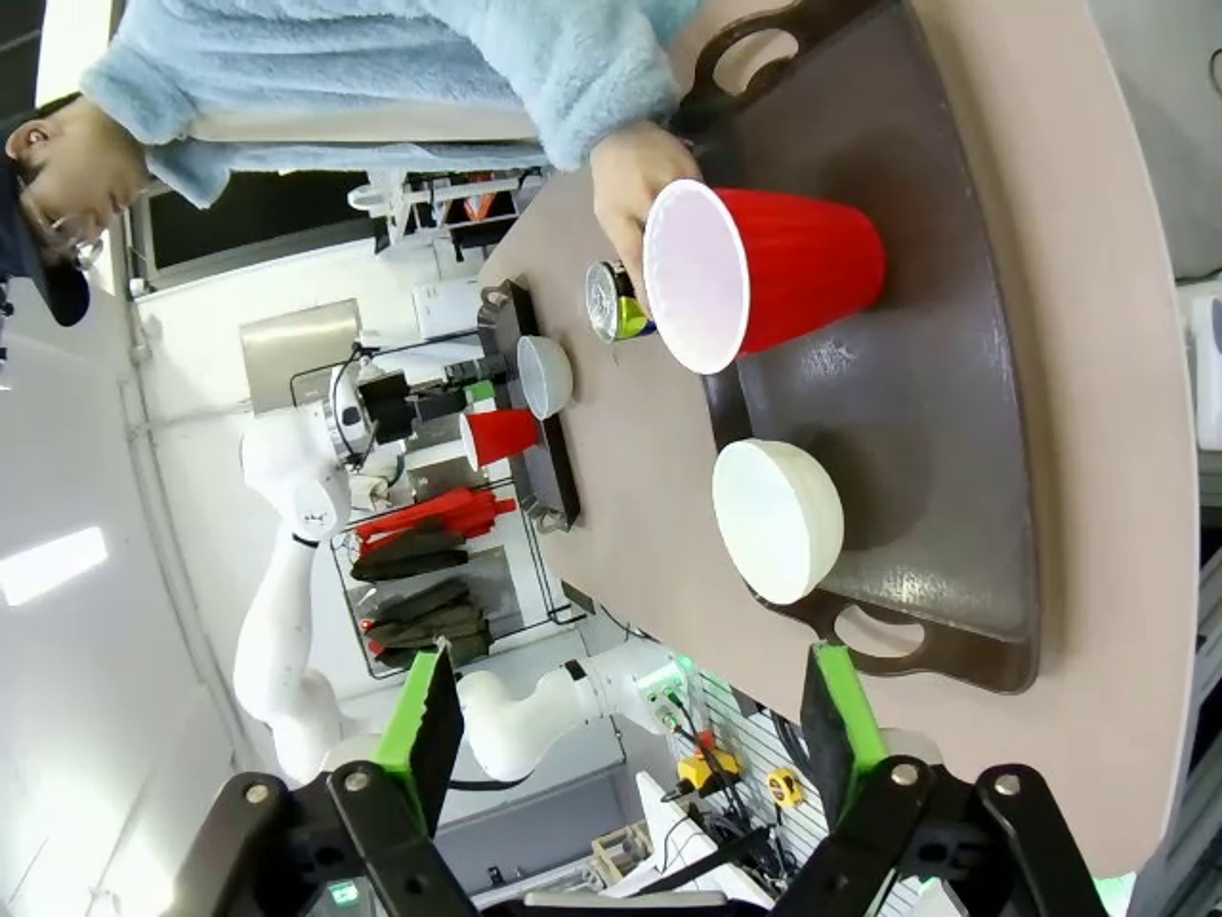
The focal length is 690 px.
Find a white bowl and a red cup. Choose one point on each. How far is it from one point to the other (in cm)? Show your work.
White bowl: at (778, 507), depth ≈ 42.3 cm
Red cup: at (749, 268), depth ≈ 29.0 cm
Offset in the image plane ≈ 11.9 cm
Depth offset = 42.3 - 29.0 = 13.3 cm
Straight-line distance = √(offset in the image plane² + depth offset²) = √(11.9² + 13.3²) = 17.8 cm
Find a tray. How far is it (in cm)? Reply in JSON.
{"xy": [898, 396], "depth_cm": 37.3}
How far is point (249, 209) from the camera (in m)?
3.998
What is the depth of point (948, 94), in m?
0.276
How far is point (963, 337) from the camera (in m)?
0.317
